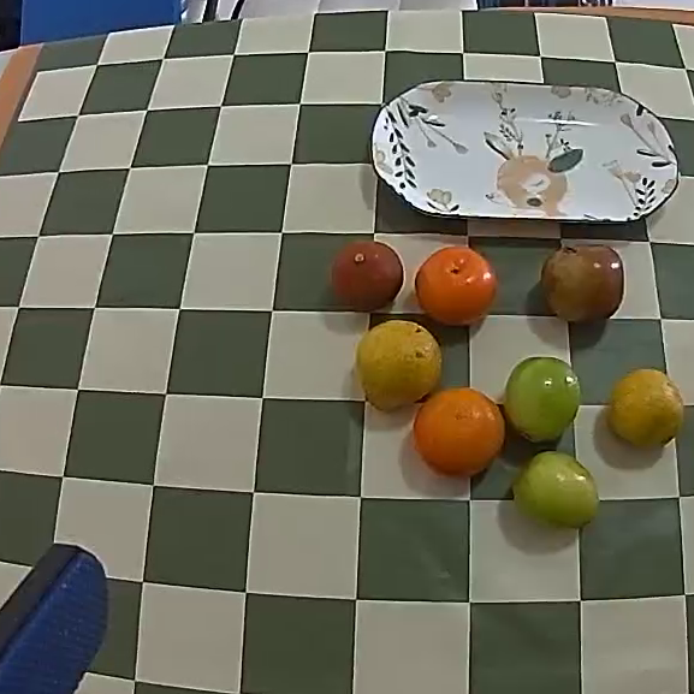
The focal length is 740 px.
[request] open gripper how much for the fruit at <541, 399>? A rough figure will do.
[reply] Approx. 0.06 m.
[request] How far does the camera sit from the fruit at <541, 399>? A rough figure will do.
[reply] Approx. 0.51 m.
